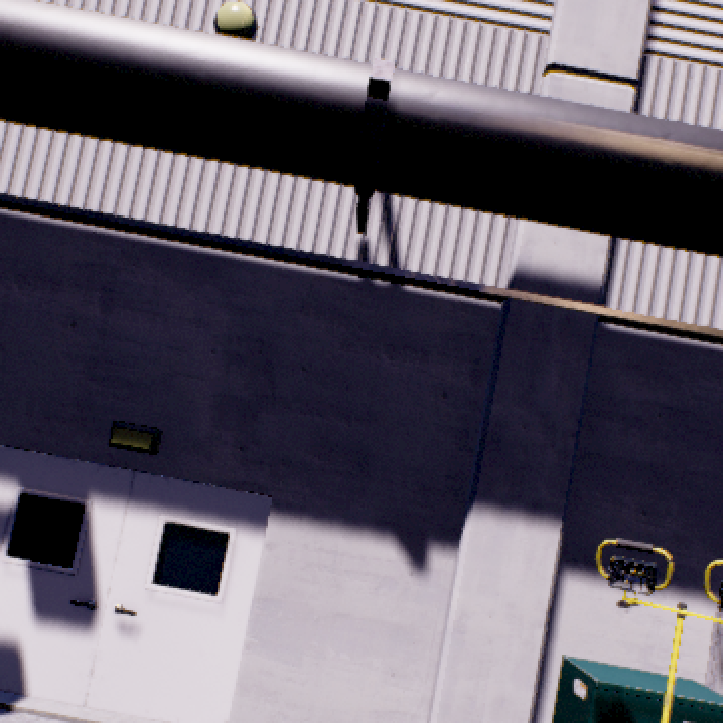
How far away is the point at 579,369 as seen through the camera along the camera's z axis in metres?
6.76

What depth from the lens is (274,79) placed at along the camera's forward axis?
5780 mm

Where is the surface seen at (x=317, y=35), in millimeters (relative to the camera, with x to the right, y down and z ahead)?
(-491, -3490, 7675)

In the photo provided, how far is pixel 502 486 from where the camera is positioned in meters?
6.47

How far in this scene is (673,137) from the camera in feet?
19.1

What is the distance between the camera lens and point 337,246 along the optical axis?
7.18 m

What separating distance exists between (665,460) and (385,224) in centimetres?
390

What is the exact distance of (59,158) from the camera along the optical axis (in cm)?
729

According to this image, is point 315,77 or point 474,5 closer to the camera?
point 315,77

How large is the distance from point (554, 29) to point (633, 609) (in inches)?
245

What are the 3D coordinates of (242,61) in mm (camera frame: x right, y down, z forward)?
(-999, -2451, 5819)

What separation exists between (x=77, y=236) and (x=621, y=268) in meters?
5.85

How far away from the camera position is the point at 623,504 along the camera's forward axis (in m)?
6.68

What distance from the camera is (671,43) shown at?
778cm

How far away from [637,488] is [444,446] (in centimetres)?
208

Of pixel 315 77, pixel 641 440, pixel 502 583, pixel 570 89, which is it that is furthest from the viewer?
pixel 570 89

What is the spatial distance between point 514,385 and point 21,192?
564 centimetres

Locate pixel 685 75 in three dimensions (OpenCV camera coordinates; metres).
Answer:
(3.56, -3.05, 7.70)

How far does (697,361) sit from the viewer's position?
23.1 ft

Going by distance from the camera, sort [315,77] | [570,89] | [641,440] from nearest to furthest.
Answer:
[315,77] → [641,440] → [570,89]

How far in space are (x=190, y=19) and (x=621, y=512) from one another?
709cm

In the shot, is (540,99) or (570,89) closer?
(540,99)

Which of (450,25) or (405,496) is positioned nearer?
(405,496)
